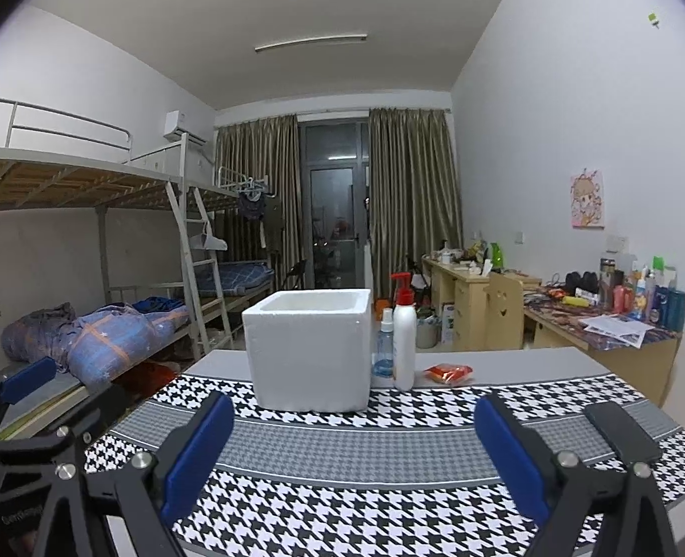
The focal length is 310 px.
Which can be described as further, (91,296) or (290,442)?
(91,296)

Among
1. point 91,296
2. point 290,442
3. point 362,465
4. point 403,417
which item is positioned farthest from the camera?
point 91,296

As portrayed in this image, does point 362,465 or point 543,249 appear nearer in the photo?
point 362,465

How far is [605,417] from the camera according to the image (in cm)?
29.6

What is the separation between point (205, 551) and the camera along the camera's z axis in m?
0.173

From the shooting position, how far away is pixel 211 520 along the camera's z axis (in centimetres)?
21.6

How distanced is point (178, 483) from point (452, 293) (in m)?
2.829

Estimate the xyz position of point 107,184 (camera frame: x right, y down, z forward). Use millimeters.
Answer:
(-1495, -643, 1467)

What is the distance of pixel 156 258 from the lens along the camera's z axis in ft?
9.403

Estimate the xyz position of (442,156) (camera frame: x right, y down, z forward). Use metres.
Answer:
(1.302, -1.641, 3.709)

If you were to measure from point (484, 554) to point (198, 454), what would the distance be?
26.3 centimetres

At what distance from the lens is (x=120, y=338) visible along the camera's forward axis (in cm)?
113.7

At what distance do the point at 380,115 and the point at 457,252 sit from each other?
216.5 centimetres

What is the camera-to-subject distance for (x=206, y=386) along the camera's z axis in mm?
520

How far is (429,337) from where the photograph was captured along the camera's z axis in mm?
2633

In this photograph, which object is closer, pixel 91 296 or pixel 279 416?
pixel 279 416

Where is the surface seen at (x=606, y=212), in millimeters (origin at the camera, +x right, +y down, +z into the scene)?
(1291, -369, 1077)

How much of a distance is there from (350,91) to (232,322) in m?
3.395

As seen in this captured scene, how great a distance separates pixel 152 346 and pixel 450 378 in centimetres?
148.8

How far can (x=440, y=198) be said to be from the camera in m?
3.785

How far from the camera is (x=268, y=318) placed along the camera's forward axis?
41.8cm

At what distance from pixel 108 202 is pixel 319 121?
2.924 m

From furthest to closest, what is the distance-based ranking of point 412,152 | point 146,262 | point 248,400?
point 412,152, point 146,262, point 248,400
